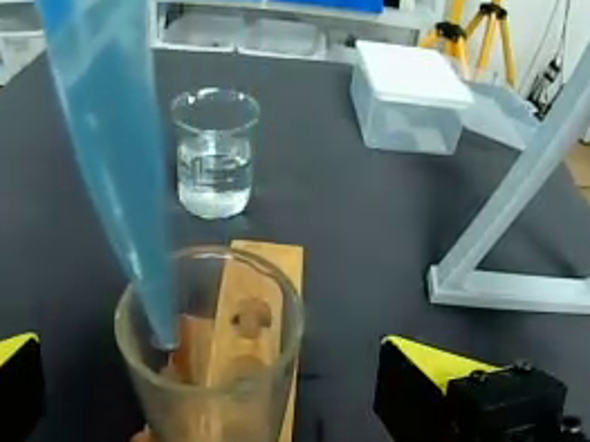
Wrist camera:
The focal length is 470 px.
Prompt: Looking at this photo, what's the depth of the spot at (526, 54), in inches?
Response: About 86.7 in.

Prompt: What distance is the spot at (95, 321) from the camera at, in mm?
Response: It's 279 mm away.

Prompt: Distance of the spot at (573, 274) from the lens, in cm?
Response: Approximately 35.9 cm.

